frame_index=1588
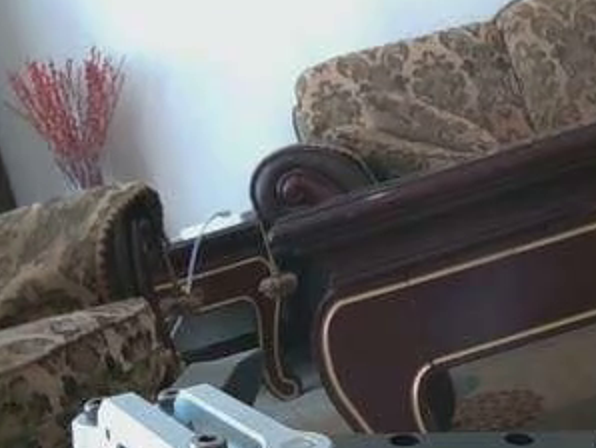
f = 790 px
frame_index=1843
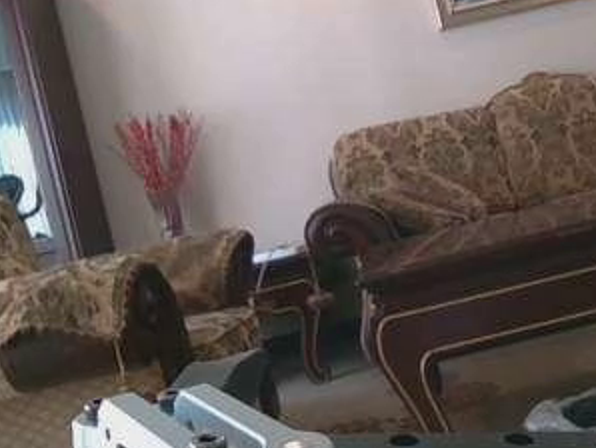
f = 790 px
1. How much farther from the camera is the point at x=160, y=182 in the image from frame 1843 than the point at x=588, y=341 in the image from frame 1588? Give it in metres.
1.91 m
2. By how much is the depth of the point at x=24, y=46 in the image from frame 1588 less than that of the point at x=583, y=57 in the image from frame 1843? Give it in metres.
0.55 m
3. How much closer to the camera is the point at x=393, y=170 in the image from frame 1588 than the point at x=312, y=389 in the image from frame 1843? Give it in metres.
0.88 m
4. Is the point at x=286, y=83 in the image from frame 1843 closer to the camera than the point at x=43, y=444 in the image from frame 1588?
no
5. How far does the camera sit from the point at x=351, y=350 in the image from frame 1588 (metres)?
0.85 m
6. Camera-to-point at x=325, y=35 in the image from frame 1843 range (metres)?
3.74 m
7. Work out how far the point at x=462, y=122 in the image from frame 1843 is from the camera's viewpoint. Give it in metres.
3.42 m
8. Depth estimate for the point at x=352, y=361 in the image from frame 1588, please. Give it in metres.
0.85 m
